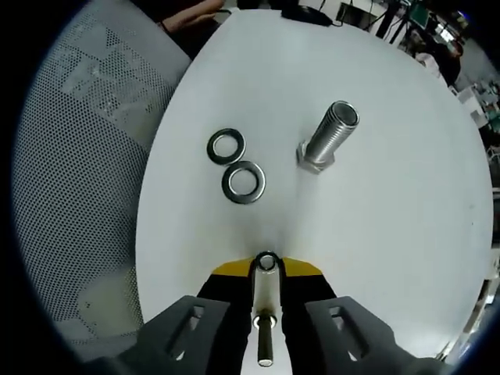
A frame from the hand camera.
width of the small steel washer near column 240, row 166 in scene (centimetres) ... 4
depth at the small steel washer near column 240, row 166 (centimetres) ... 14
